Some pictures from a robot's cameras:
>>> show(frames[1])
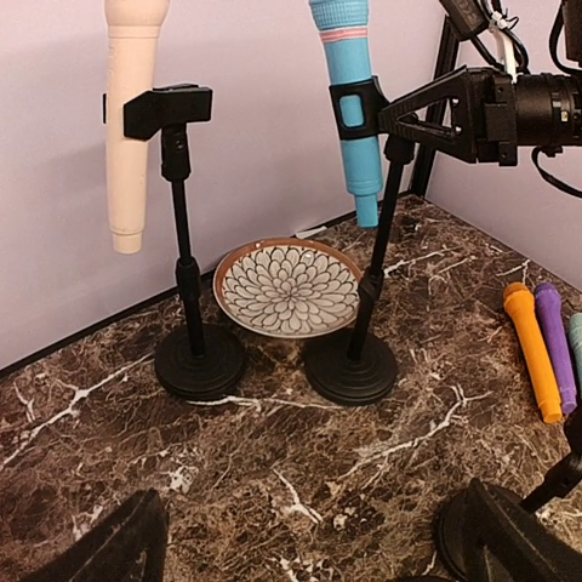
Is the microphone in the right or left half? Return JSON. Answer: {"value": "left"}
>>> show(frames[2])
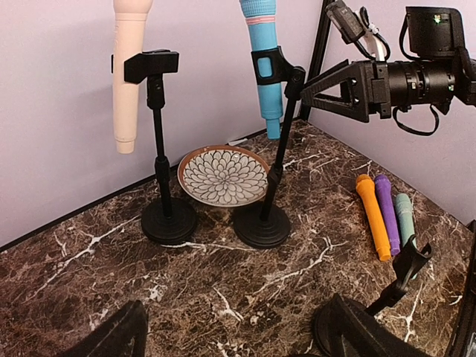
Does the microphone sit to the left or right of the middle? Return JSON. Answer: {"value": "left"}
